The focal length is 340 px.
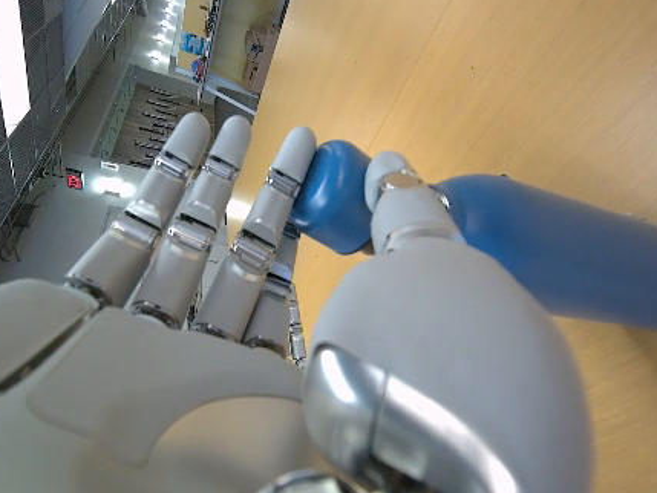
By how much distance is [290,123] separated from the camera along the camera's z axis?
3.593 feet

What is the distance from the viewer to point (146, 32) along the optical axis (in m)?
5.557

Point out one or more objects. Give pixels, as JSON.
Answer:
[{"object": "blue bottle cap", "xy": [334, 195]}]

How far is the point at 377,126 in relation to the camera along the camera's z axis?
2.169 feet

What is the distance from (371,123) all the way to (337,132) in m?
0.137

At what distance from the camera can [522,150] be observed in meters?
0.407

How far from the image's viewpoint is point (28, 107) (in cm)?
282.8

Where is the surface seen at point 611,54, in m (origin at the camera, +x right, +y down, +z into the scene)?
(0.238, -0.154, 0.349)

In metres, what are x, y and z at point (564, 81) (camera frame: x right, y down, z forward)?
(0.221, -0.147, 0.381)

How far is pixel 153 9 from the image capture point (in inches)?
220.68

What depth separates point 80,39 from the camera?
3395 millimetres

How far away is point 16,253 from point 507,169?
5.843 m

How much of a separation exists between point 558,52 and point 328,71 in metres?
0.591

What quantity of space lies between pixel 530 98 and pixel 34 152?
179.87 inches

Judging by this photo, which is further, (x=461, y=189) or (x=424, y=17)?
(x=424, y=17)

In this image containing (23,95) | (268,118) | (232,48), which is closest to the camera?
(268,118)

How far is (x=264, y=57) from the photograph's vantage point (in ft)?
14.003

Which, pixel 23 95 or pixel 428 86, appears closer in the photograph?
pixel 428 86
